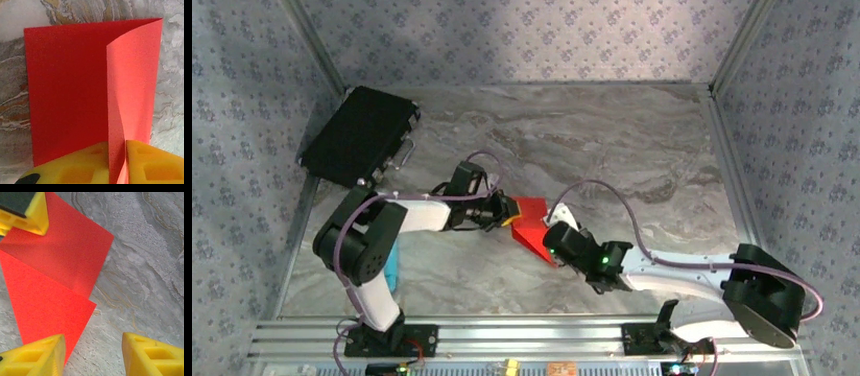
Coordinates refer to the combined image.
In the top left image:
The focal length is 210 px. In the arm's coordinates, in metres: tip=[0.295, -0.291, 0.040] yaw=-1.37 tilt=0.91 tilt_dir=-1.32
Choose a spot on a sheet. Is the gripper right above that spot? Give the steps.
Sheet: at (66, 93)
Where the gripper would land: (99, 140)
Error right in the image ≈ -0.009 m
Error up in the image ≈ 0.027 m
Image right, in the arm's axes = (cos(yaw), sin(yaw)) = (cos(-1.37), sin(-1.37)) = (0.199, -0.980)
Image up, in the arm's axes = (-sin(yaw), cos(yaw)) = (0.980, 0.199)
Move = error right × image right + error up × image up = -0.009 × (0.199, -0.980) + 0.027 × (0.980, 0.199) = (0.025, 0.014) m
Target = tip + move = (0.295, -0.291) + (0.025, 0.014) = (0.320, -0.277) m
Distance to move = √(0.025² + 0.014²) = 0.029 m
Lined up (within 0.02 m)? 0.029 ≥ 0.02, so no
